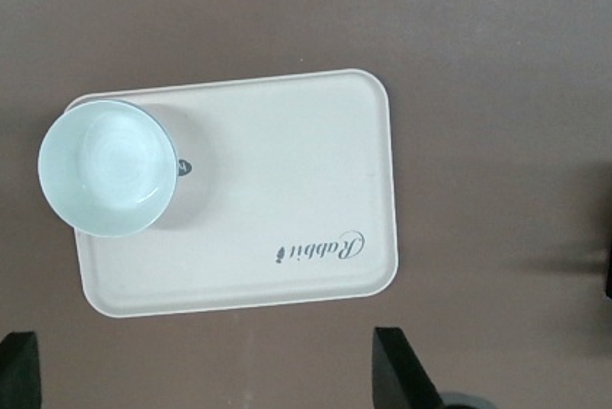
<question>how far left or right do the fingers have to go to be in line with the light blue cup at (109, 160)
Write numbers in words.</question>
<answer>Left: eleven centimetres</answer>
<question>From the fingertips, how far forward (along the gripper axis) is the light blue cup at (109, 160)? Write numbers in words.</question>
<answer>Thirty-six centimetres</answer>
